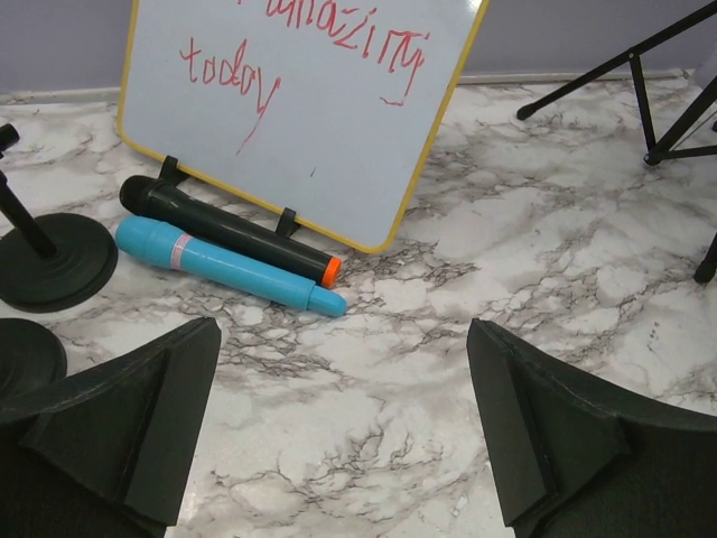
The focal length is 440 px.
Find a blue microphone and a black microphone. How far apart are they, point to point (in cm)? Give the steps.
Blue microphone: pixel (155, 241), depth ≈ 42.3 cm
Black microphone: pixel (146, 196), depth ≈ 44.4 cm
Gap across the image ≈ 5.1 cm
Depth gap = 44.4 − 42.3 = 2.1 cm
Distance = √(gap across the image² + depth gap²) = √(5.1² + 2.1²) = 5.5 cm
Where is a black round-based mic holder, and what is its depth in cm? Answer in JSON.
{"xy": [34, 361], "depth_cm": 37.3}
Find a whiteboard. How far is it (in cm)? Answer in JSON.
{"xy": [303, 105], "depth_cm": 43.9}
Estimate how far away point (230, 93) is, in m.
0.457
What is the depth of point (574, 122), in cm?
67.1
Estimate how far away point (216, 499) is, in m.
0.349
